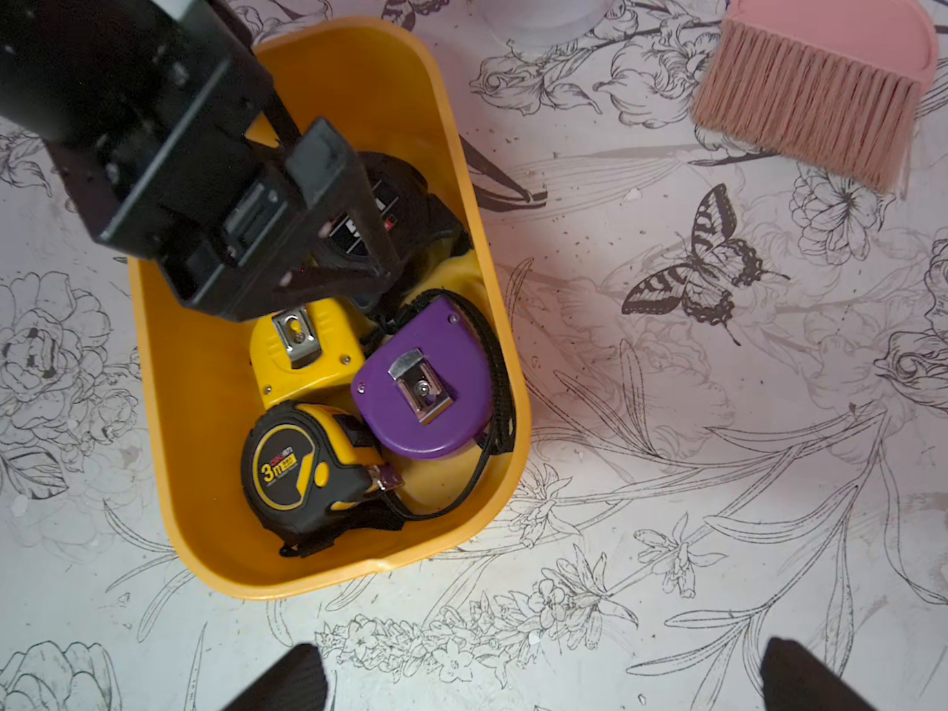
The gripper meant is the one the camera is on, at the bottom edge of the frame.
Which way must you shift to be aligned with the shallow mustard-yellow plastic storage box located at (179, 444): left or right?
left
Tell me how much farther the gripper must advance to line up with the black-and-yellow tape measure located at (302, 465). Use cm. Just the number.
12.3
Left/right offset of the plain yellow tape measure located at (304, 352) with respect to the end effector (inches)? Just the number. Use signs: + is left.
5.0
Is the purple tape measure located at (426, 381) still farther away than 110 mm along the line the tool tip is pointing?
yes
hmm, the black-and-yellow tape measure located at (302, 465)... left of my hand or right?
left
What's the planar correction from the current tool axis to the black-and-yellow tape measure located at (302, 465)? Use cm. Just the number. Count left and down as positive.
11.6, 3.5
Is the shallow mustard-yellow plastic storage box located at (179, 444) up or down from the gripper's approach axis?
down
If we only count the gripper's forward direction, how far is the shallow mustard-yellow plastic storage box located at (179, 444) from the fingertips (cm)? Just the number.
11.6
